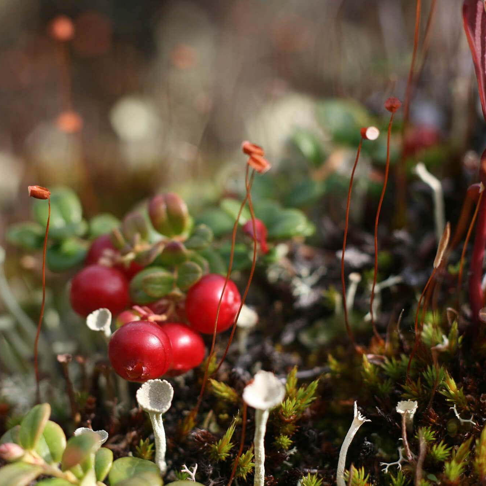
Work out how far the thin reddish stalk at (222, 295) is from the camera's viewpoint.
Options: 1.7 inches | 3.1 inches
3.1 inches
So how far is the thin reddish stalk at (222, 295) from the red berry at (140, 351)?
0.5 inches.
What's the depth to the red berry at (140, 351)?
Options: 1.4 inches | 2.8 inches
2.8 inches
